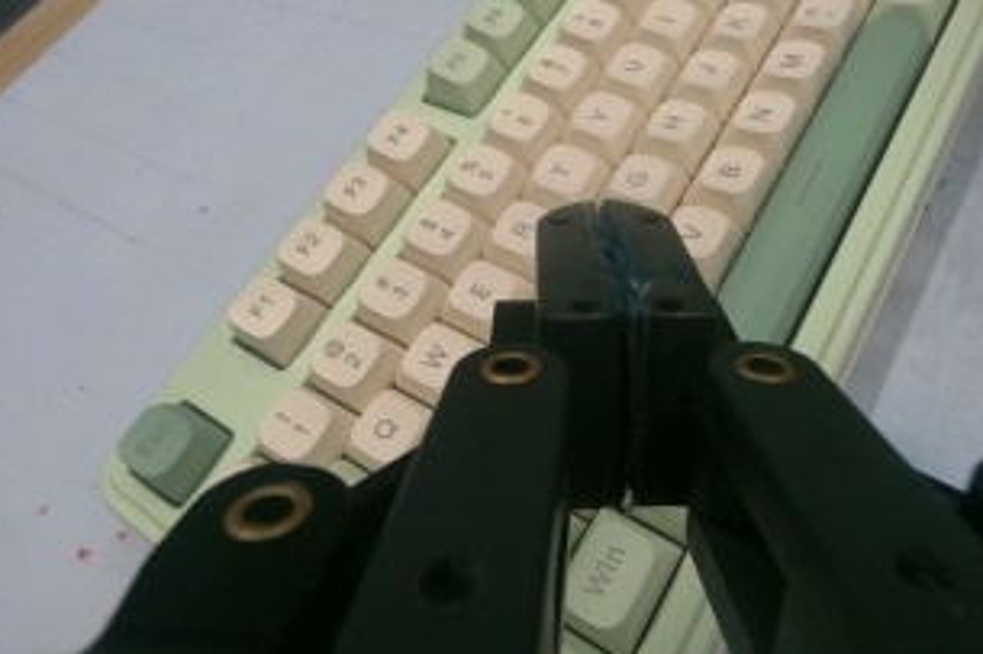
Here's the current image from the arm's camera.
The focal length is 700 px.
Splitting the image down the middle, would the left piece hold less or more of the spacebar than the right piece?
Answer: less
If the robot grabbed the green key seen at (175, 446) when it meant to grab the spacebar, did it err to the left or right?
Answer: left
